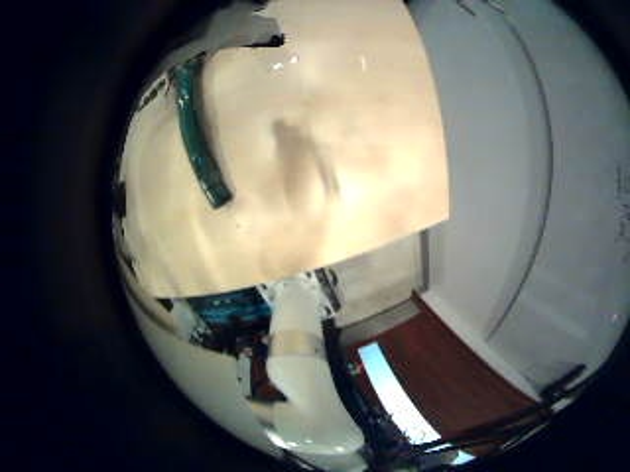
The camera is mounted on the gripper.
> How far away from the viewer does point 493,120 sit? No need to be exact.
The depth is 0.48 m.
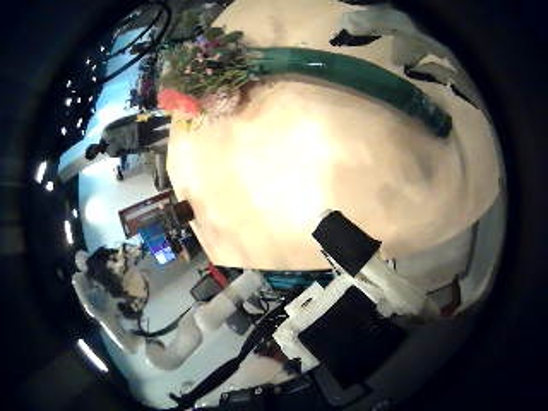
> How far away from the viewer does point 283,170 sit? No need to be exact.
The depth is 0.21 m.
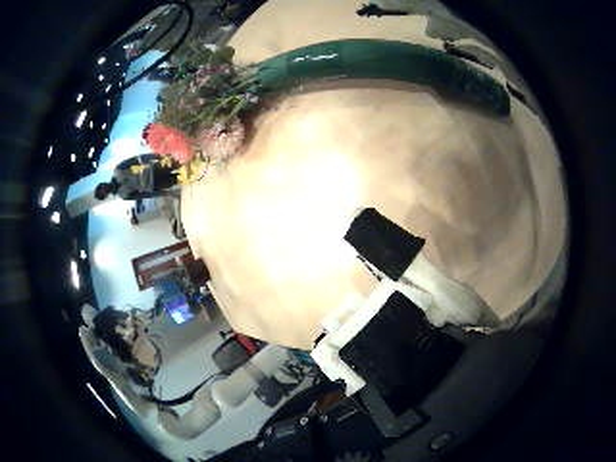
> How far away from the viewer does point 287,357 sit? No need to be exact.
The depth is 0.40 m.
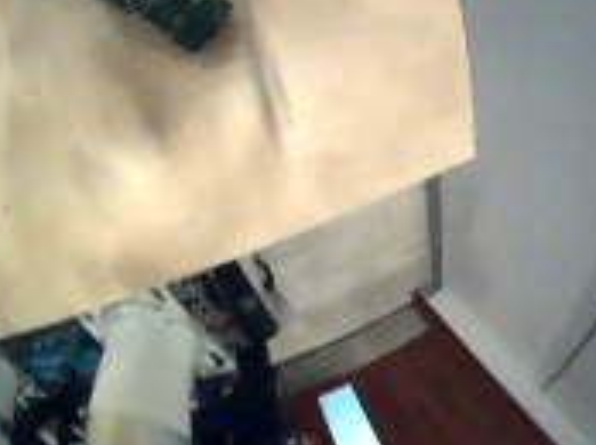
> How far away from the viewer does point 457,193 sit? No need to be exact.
The depth is 0.91 m.
